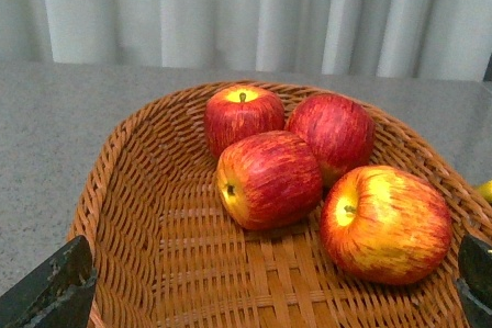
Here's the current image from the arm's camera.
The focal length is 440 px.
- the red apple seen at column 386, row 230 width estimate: 7 cm.
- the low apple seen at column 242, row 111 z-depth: 34 cm.
